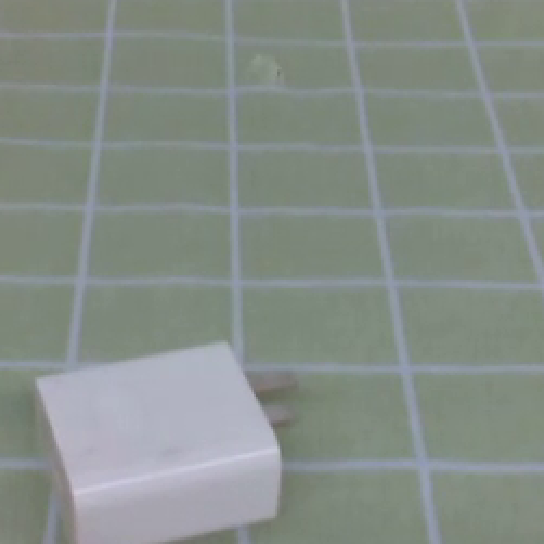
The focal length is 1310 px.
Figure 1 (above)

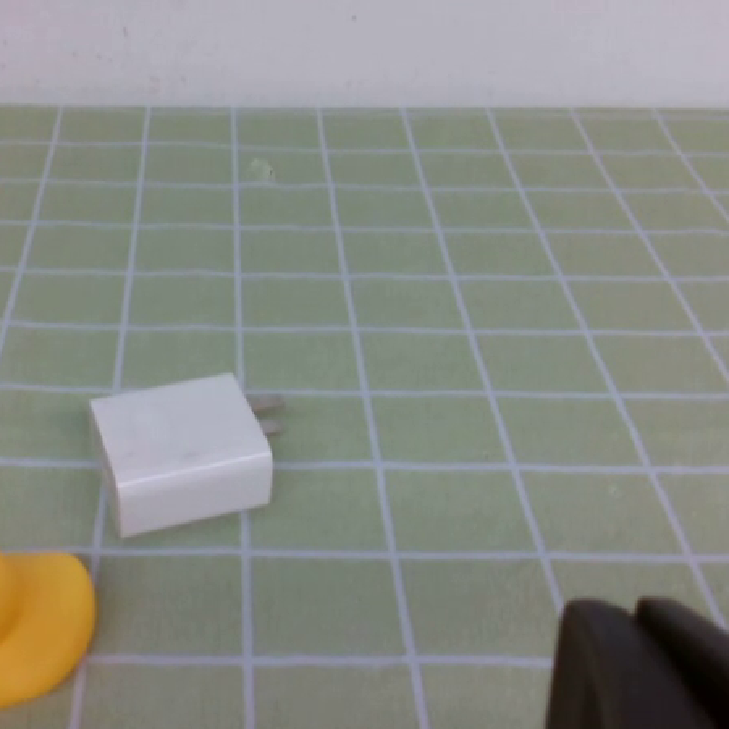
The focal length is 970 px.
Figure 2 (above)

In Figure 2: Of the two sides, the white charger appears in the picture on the left.
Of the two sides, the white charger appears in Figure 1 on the left.
